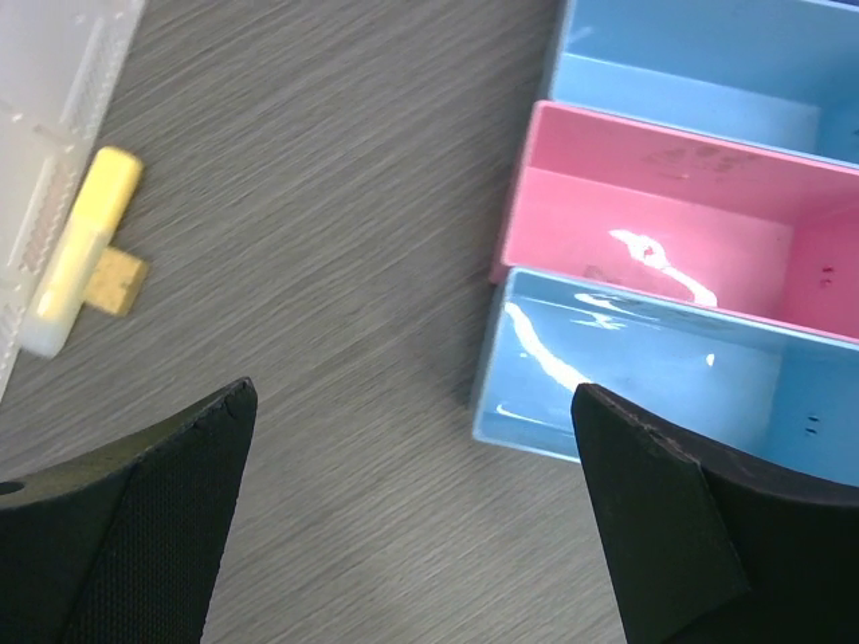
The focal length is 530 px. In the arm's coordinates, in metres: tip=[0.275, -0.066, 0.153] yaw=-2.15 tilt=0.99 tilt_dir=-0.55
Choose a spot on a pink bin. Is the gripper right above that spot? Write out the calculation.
Pink bin: pixel (678, 215)
Spot straight below the gripper: (429, 387)
Error right in the picture ≈ 0.139 m
Error up in the picture ≈ 0.096 m
Picture right, in the arm's axes = (cos(yaw), sin(yaw)) = (cos(-2.15), sin(-2.15)) = (-0.547, -0.837)
Picture up, in the arm's axes = (-sin(yaw), cos(yaw)) = (0.837, -0.547)
Move = error right × picture right + error up × picture up = 0.139 × (-0.547, -0.837) + 0.096 × (0.837, -0.547) = (0.004, -0.169) m
Target = tip + move = (0.275, -0.066) + (0.004, -0.169) = (0.279, -0.235) m
Distance to move = √(0.004² + (-0.169)²) = 0.169 m
Lined up (within 0.02 m)? 0.169 ≥ 0.02, so no
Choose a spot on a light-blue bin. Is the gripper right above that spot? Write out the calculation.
Light-blue bin: pixel (756, 73)
Spot straight below the gripper: (429, 387)
Error right in the picture ≈ 0.178 m
Error up in the picture ≈ 0.170 m
Picture right, in the arm's axes = (cos(yaw), sin(yaw)) = (cos(-2.15), sin(-2.15)) = (-0.547, -0.837)
Picture up, in the arm's axes = (-sin(yaw), cos(yaw)) = (0.837, -0.547)
Move = error right × picture right + error up × picture up = 0.178 × (-0.547, -0.837) + 0.170 × (0.837, -0.547) = (0.045, -0.242) m
Target = tip + move = (0.275, -0.066) + (0.045, -0.242) = (0.320, -0.308) m
Distance to move = √(0.045² + (-0.242)²) = 0.246 m
Lined up (within 0.02 m)? 0.246 ≥ 0.02, so no
